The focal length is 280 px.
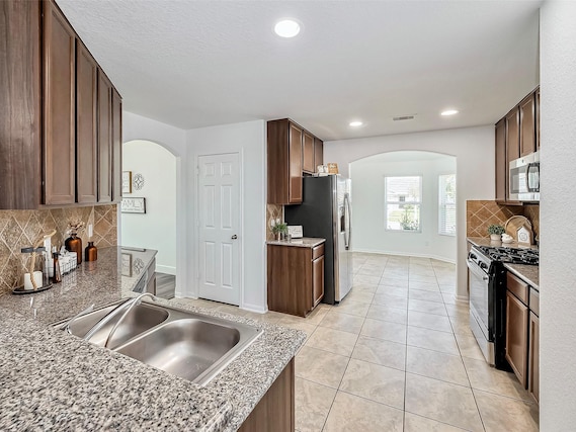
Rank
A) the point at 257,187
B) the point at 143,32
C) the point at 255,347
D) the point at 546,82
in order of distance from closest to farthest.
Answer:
the point at 255,347 < the point at 546,82 < the point at 143,32 < the point at 257,187

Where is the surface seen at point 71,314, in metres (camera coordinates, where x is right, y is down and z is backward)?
(-1.01, 0.46, -1.30)

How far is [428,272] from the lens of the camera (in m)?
5.41

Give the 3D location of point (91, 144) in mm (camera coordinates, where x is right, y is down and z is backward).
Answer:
(-1192, -437, -1690)

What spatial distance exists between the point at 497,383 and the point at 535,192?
1.51 m

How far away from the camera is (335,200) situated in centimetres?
373

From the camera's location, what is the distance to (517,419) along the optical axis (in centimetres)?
181

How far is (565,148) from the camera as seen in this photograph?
3.97 feet

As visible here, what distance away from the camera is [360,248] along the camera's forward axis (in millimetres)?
7549

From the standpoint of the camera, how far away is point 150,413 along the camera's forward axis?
0.47 metres

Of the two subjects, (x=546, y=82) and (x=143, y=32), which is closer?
(x=546, y=82)

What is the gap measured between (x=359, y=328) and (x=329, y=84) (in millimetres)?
2518

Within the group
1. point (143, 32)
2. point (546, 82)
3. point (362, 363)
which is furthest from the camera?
point (362, 363)

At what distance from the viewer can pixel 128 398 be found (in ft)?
1.64

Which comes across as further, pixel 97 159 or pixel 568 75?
pixel 97 159

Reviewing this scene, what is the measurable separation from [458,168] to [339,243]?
6.39ft

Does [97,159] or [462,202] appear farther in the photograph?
[462,202]

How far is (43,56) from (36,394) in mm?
1405

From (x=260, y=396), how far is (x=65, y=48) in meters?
1.84

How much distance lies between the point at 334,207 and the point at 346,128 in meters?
1.12

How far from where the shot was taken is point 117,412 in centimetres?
46

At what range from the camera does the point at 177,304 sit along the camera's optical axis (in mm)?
1421

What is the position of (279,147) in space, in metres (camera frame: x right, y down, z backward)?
(-0.10, -0.87, -3.52)
